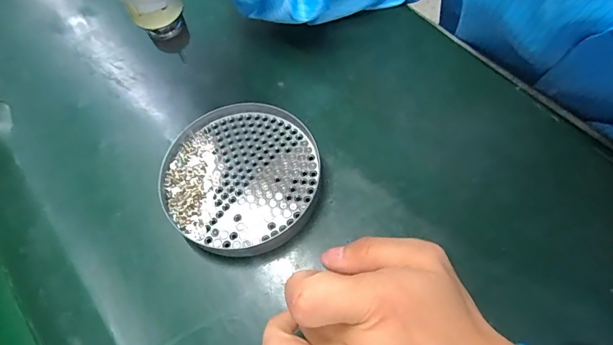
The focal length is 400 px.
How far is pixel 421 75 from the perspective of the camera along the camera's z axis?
12.63 inches

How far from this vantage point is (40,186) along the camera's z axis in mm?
314

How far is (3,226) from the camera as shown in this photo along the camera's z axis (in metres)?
0.30

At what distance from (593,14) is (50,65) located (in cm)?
42.8

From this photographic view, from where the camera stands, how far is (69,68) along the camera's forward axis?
1.217 feet

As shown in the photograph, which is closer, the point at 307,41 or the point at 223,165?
the point at 223,165

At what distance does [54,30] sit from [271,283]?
335 mm

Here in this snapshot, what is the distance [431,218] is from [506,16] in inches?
5.82

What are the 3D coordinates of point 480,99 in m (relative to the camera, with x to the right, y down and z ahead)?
(0.138, -0.058, 0.311)

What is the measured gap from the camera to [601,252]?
25.1 cm

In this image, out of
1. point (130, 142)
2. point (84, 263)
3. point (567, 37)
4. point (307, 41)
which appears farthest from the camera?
point (307, 41)

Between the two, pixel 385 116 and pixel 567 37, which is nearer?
pixel 567 37

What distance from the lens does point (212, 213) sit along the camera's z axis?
10.93 inches

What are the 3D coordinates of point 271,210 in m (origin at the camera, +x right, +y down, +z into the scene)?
(-0.024, 0.027, 0.275)

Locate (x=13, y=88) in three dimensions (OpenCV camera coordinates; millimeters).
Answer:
(-265, -76, 365)

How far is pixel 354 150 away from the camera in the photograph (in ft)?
0.98

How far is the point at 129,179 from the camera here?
1.016ft

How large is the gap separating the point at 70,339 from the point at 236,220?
0.417 ft

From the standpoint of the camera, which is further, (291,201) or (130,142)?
(130,142)

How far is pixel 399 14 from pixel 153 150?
24.7 centimetres

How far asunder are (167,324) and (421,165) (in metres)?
0.20

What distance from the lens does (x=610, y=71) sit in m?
0.24

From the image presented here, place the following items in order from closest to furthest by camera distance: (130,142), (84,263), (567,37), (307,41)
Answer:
(567,37) < (84,263) < (130,142) < (307,41)
